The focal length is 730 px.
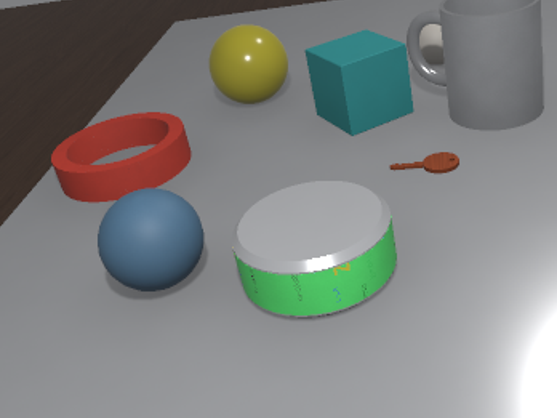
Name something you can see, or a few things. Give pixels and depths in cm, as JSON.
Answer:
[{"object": "block", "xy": [360, 80], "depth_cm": 52.0}, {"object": "ball", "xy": [248, 64], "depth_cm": 58.5}, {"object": "can", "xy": [314, 249], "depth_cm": 35.7}]

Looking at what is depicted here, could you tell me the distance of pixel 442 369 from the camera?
31.9cm

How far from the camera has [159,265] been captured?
1.267ft

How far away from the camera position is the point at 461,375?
12.35 inches

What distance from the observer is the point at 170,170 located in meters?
0.53

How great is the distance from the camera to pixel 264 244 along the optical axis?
1.214ft

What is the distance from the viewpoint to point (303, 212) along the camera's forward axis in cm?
38.9

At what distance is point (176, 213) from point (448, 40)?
22.9 cm

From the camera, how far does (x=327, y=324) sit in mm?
362

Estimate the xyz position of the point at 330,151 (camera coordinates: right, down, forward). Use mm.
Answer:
(37, -42, 523)

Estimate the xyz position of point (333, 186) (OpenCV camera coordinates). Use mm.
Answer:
(31, -13, 406)

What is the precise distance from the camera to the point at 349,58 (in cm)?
51.8

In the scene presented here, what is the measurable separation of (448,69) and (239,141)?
0.17 metres

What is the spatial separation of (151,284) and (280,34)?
46.2 cm
